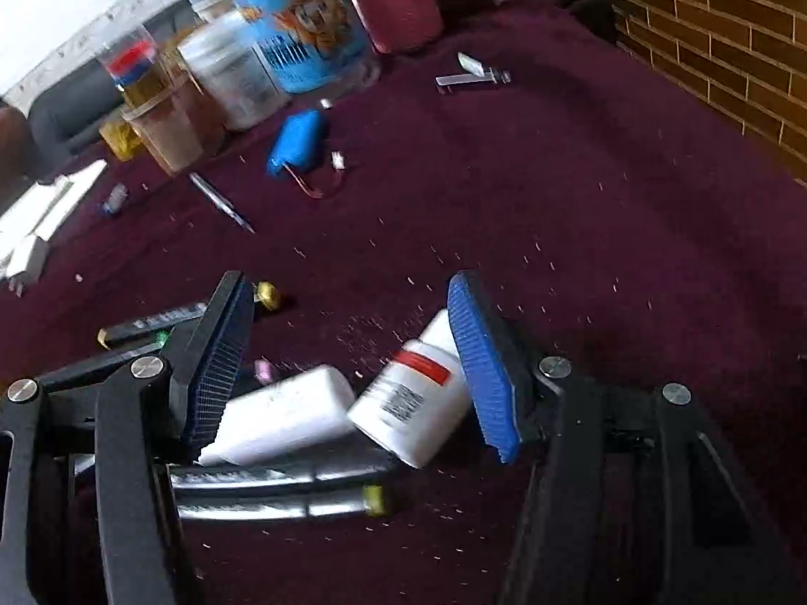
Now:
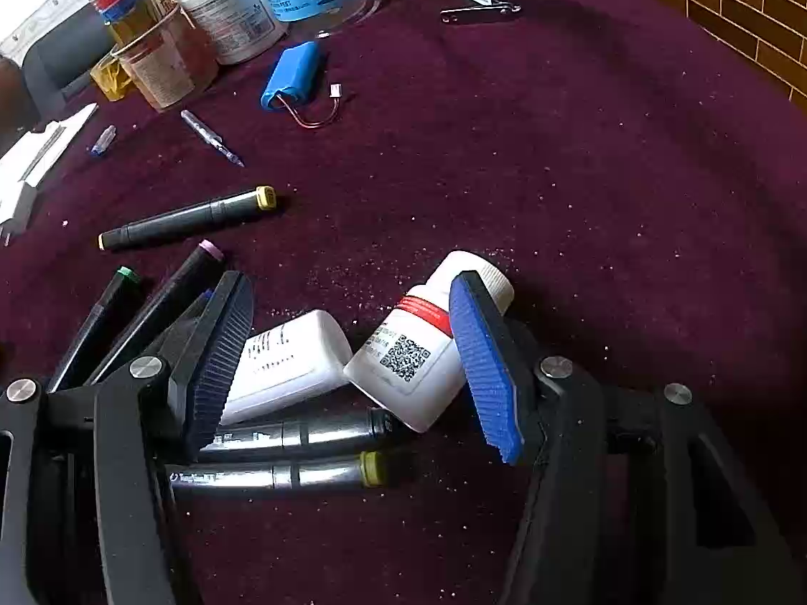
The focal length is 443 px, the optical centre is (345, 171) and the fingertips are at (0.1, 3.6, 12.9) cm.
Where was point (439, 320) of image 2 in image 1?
[432, 371]
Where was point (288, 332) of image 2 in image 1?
[298, 385]
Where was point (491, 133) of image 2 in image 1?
[483, 201]
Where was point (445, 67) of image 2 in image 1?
[440, 136]
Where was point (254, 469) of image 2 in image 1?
[267, 503]
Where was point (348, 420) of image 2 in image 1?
[353, 460]
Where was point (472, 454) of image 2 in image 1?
[466, 485]
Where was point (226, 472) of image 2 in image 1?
[242, 505]
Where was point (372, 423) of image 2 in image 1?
[374, 462]
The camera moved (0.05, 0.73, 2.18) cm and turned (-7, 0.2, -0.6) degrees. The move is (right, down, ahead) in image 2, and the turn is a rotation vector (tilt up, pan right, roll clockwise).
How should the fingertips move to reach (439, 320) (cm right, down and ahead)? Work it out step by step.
In image 1: (432, 371)
Lens distortion: too large to triangulate
Depth by eye ≈ 12.3 cm
Right of the camera ≈ 2.8 cm
Down from the camera ≈ 4.4 cm
Offset = (right, down, depth) − fingertips = (2.8, 4.4, 12.3) − (0.1, 3.6, 12.9) = (2.7, 0.8, -0.6) cm
If I closed now, would that point be between the fingertips? maybe
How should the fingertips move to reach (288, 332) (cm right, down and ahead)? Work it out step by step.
In image 1: (298, 385)
Lens distortion: too large to triangulate
Depth by eye ≈ 14.7 cm
Right of the camera ≈ -2.0 cm
Down from the camera ≈ 5.7 cm
Offset = (right, down, depth) − fingertips = (-2.0, 5.7, 14.7) − (0.1, 3.6, 12.9) = (-2.1, 2.1, 1.8) cm
If I closed now, would that point be between the fingertips? no
